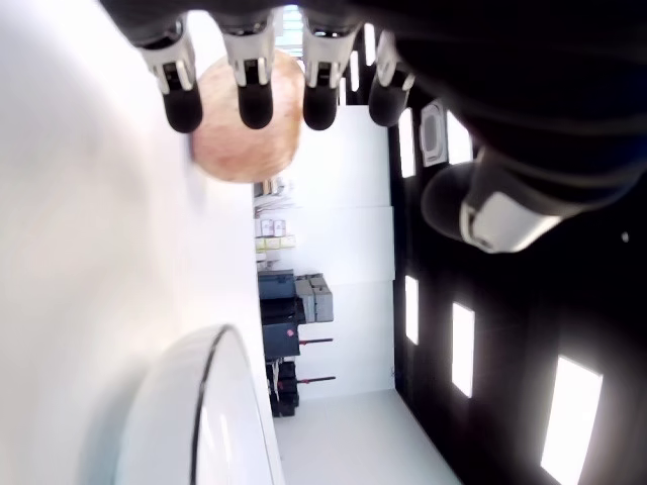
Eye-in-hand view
Q1. Tell me the distance between the camera and the point at 173,348.
A1. The depth is 11.5 cm.

Q2. camera-to-point at 210,95 minus camera-to-point at 153,404?
A2. The point at 210,95 sits 12.7 cm further back.

Q3. Taking depth into account, what's the distance between the point at 173,348 and the point at 210,95?
A3. Just about 15.3 cm.

Q4. Now find how far the point at 170,462 is from the point at 153,404.
A4. 1.9 cm or so.

Q5. what's the real distance the point at 152,469 to the point at 213,346
A5. Just about 4.4 cm.

Q6. Given 13 cm, is the point at 170,462 nearer the camera than that?
A6. yes

